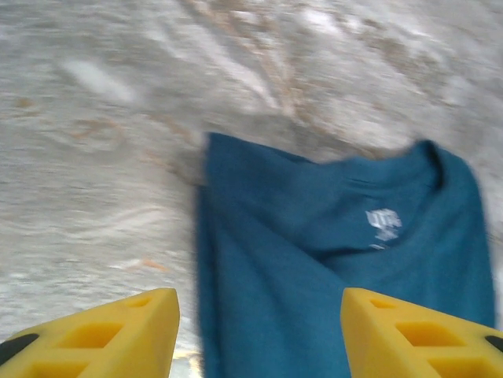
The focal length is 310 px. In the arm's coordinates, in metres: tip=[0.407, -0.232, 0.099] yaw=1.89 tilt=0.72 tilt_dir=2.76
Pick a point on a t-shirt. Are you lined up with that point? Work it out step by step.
T-shirt: pixel (330, 259)
Spot straight below the gripper: (184, 266)
Offset right in the picture ≈ 0.084 m
Offset up in the picture ≈ 0.001 m
Picture right, in the arm's axes = (cos(yaw), sin(yaw)) = (cos(1.89), sin(1.89)) = (-0.314, 0.949)
Picture up, in the arm's axes = (-sin(yaw), cos(yaw)) = (-0.949, -0.314)
Move = offset right * picture right + offset up * picture up = 0.084 * (-0.314, 0.949) + 0.001 * (-0.949, -0.314) = (-0.027, 0.079) m
Goal = tip + move = (0.407, -0.232) + (-0.027, 0.079) = (0.380, -0.153) m
Distance to move = sqrt((-0.027)^2 + 0.079^2) = 0.083 m
Lined up (within 0.02 m)? 0.083 >= 0.02, so no
